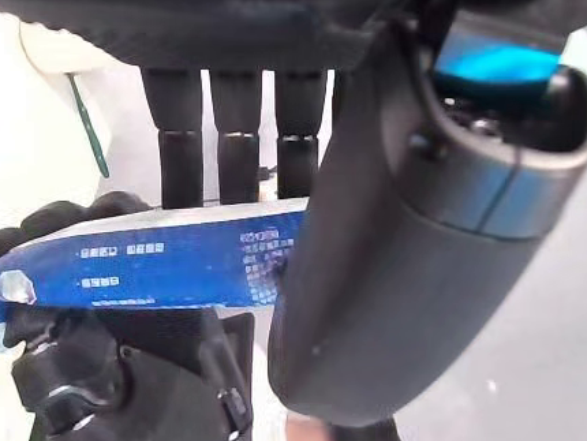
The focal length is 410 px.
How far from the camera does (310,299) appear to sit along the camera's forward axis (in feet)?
0.254

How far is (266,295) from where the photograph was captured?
115 millimetres

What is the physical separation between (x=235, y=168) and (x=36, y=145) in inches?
17.80

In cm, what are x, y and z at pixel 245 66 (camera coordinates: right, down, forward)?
(-0.8, -2.7, 7.0)

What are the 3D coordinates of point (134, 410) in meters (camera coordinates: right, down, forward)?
(-0.054, 0.064, 0.144)

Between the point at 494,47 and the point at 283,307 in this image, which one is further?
the point at 283,307

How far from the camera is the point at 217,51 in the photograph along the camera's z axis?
0.213ft

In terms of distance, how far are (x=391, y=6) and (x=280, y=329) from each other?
6.8 centimetres

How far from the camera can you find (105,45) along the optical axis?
0.066m

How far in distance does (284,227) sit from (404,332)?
53 mm

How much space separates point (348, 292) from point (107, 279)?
0.301ft

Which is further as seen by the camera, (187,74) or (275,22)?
(187,74)

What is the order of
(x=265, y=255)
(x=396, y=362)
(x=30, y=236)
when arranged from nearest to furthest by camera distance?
(x=396, y=362)
(x=265, y=255)
(x=30, y=236)

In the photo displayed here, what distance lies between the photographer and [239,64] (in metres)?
0.070

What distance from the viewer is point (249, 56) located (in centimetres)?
6.6

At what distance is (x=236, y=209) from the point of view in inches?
4.89

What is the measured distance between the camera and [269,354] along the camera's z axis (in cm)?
10.6

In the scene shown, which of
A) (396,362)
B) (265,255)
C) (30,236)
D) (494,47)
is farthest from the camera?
(30,236)

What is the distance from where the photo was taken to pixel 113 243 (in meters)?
0.131

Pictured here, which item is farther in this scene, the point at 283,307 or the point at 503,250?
the point at 283,307

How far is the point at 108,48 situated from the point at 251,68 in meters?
0.024

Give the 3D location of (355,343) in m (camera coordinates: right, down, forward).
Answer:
(0.011, 0.022, 0.075)
